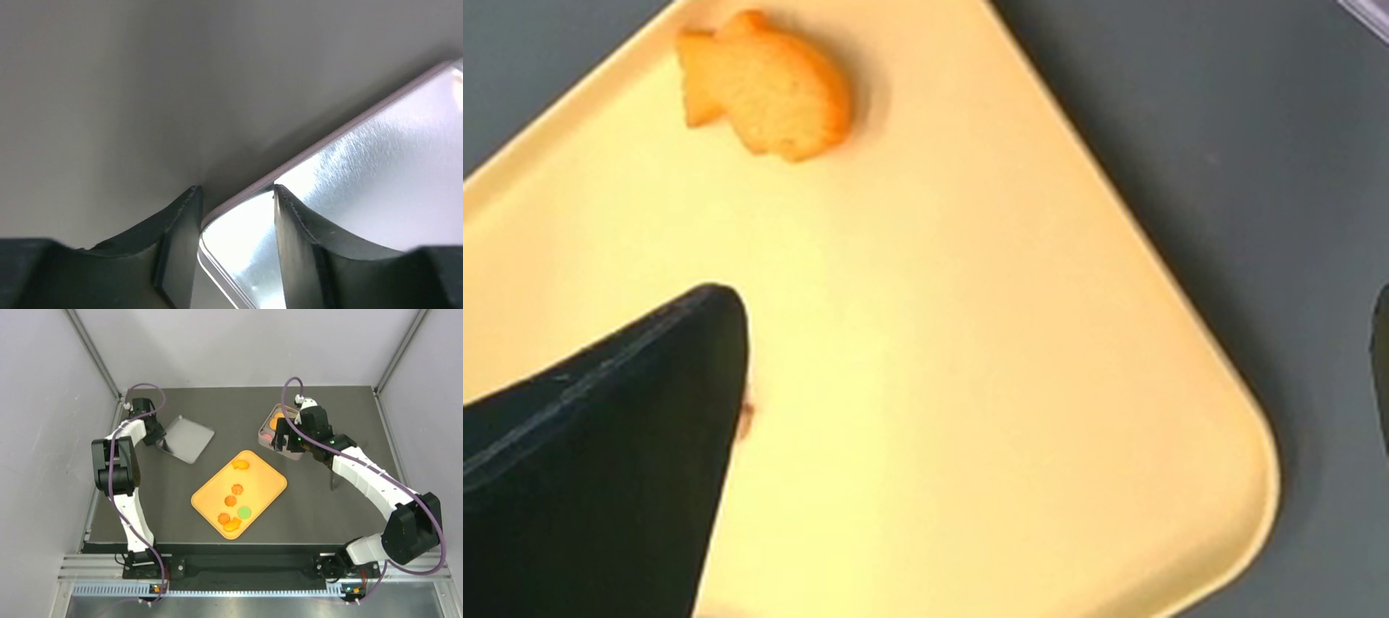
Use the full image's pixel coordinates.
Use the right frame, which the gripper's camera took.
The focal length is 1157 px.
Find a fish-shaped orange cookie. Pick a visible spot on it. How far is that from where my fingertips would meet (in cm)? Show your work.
Where the fingertips would meet: pixel (1057, 310), depth ≈ 14.9 cm
Fish-shaped orange cookie: pixel (761, 83), depth ≈ 32.6 cm
Ahead = object depth - fingertip depth = 32.6 - 14.9 = 17.7 cm
Right of the fingertips ≈ -8.8 cm
Down from the fingertips ≈ -4.0 cm
Straight-line distance = √(ahead² + right² + down²) = √(17.7² + (-8.8)² + (-4.0)²) = 20.2 cm
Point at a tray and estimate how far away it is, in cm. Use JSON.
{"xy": [996, 440], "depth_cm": 32.4}
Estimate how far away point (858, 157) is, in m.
0.334
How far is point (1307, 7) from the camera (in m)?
0.300
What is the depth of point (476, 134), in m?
0.373
